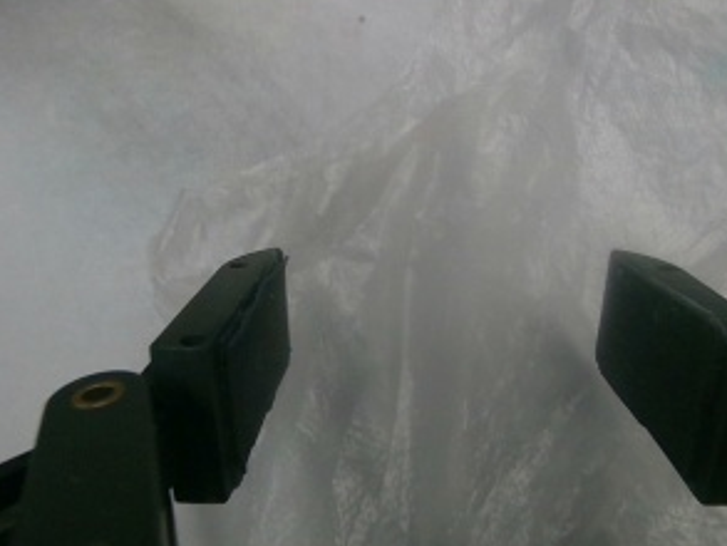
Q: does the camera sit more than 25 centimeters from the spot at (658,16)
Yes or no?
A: no
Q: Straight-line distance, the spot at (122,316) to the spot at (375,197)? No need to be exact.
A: approximately 6 centimeters
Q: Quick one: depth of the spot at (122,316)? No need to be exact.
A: approximately 12 centimeters
